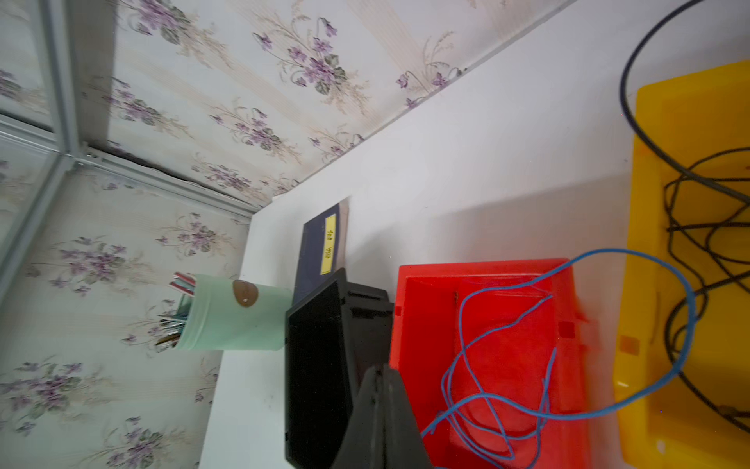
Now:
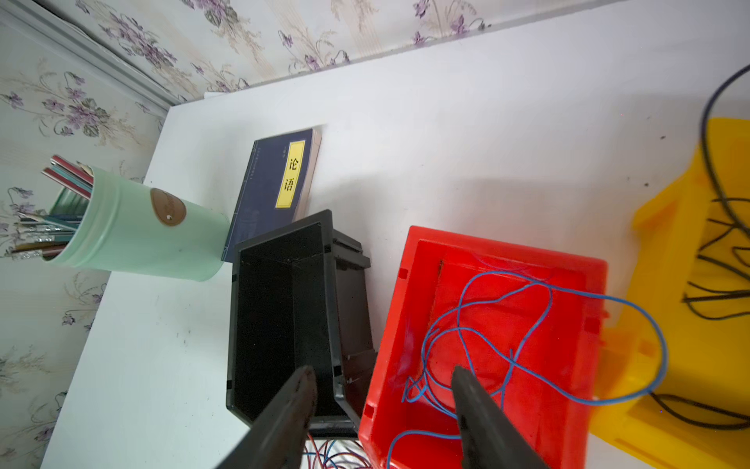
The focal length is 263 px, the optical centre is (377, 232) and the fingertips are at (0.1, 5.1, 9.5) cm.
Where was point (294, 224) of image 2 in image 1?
[321, 286]
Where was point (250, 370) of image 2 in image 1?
[304, 421]
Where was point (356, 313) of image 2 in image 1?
[383, 355]
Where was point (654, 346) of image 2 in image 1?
[637, 342]
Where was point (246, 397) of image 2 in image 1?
[302, 447]
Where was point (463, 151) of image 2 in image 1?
[458, 184]
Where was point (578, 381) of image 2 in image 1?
[564, 395]
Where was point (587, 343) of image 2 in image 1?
[565, 350]
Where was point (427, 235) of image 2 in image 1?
[415, 271]
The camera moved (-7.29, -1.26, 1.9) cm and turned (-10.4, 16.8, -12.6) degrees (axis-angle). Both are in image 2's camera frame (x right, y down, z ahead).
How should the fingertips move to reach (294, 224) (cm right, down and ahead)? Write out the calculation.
In image 1: (321, 286)
Lens distortion: small
Corrected for the turn = (321, 286) rotated by (10.4, -16.8, 12.6) degrees = (228, 217)
Disparity in x = 228 - 294 = -66 px
Pixels from centre = 228 - 377 = -149 px
Depth = (focal length · move right - pixels from centre · move ahead) / disparity = (263 · (-7.29) - (-149) · 1.9) / (-66) = (-1917.27 - (-283.1)) / (-66) = -1634.17 / (-66) = 24.8 cm
Right of the camera = (x - centre x) · depth / focal length = (294 - 377) · 24.8 / 263 = -7.8 cm
Down from the camera = (y - centre y) · depth / focal length = (224 - 232) · 24.8 / 263 = -0.8 cm
From the fingertips = (right, down, depth) - fingertips = (-7.8, -0.8, 24.8) - (0.1, 5.1, 9.5) = (-7.9, -5.9, 15.3) cm
Between the fingers? no
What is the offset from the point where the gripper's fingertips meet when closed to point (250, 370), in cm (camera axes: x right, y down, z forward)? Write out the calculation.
In image 1: (304, 421)
Lens distortion: small
Corrected for the turn = (304, 421) rotated by (10.4, -16.8, 12.6) degrees = (186, 350)
Disparity in x = 186 - 250 = -64 px
Pixels from centre = 186 - 377 = -191 px
Depth = (focal length · move right - pixels from centre · move ahead) / disparity = (263 · (-7.29) - (-191) · 1.9) / (-64) = (-1917.27 - (-362.9)) / (-64) = -1554.37 / (-64) = 24.3 cm
Right of the camera ≈ -11.8 cm
Down from the camera ≈ 11.9 cm
From the fingertips = (right, down, depth) - fingertips = (-11.8, 11.9, 24.3) - (0.1, 5.1, 9.5) = (-11.9, 6.8, 14.8) cm
Between the fingers? no
